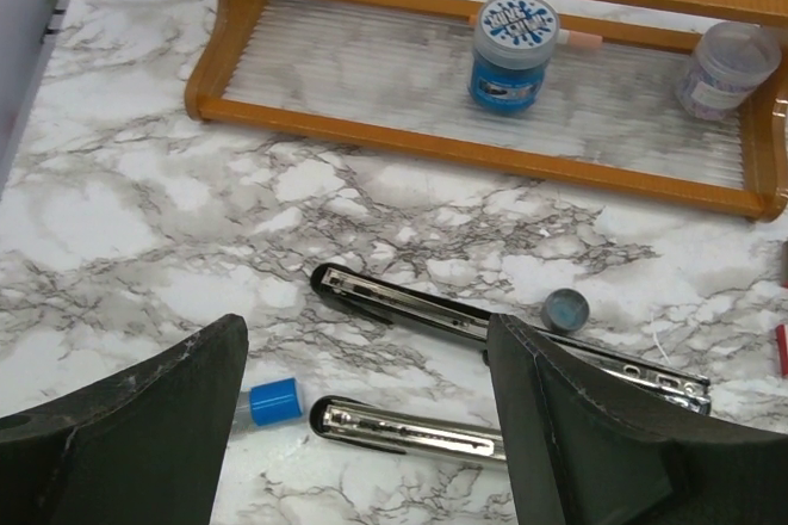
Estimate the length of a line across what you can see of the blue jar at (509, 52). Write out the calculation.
Physical size ≈ 5.9 cm
Edges: (473, 49), (549, 57)
Size in the image = √((549 − 473)² + (57 − 49)²) = 76 px
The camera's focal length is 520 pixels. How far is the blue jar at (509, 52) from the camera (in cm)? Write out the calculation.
Distance from the camera = focal length × physical size ÷ size in the image = 520 × 5.9 ÷ 76 = 40.4 cm
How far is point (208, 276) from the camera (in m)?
0.41
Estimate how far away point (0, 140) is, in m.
0.49
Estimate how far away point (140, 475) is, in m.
0.08
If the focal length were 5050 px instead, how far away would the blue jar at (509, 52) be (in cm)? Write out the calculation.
Distance from the camera = focal length × physical size ÷ size in the image = 5050 × 5.9 ÷ 76 = 392.0 cm
